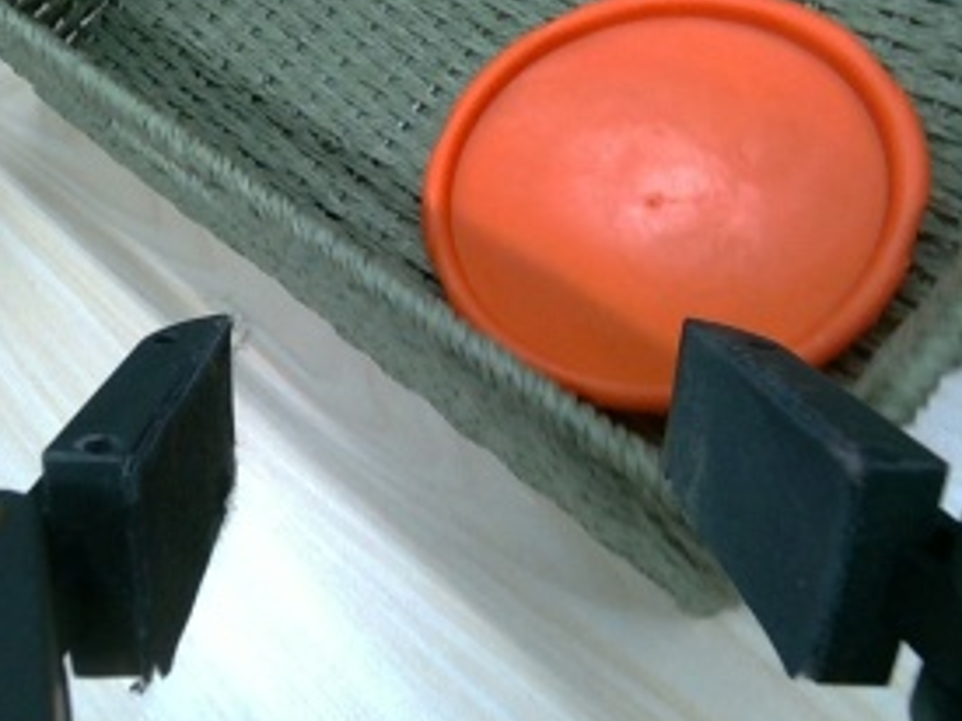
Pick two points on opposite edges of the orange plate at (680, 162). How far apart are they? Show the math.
Actual span ≈ 14.8 cm
Edges: (436, 262), (916, 119)
Span in pixels = √((916 − 436)² + (262 − 119)²) = 501 px
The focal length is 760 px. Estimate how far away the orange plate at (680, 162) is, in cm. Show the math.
Depth = focal length × actual span ÷ span in pixels = 760 × 14.8 ÷ 501 = 22.5 cm
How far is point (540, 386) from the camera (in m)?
0.131
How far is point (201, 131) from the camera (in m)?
0.340
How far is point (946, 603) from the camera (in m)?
0.063
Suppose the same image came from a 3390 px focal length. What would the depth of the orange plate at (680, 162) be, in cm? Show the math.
Depth = focal length × actual span ÷ span in pixels = 3390 × 14.8 ÷ 501 = 100.1 cm
